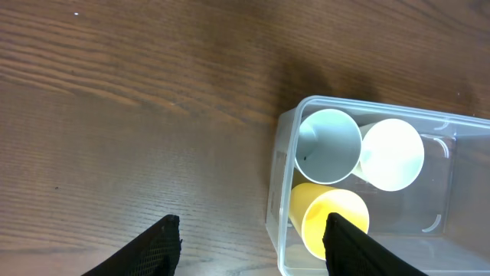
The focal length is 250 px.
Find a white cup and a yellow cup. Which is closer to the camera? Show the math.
White cup: at (329, 139), depth ≈ 31.0 cm
Yellow cup: at (318, 200), depth ≈ 26.5 cm
Comparison: 26.5 < 31.0
Answer: yellow cup
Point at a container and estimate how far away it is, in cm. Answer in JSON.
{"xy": [429, 223], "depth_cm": 38.9}
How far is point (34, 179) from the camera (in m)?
0.287
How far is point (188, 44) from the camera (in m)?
0.313
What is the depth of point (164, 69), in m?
0.309
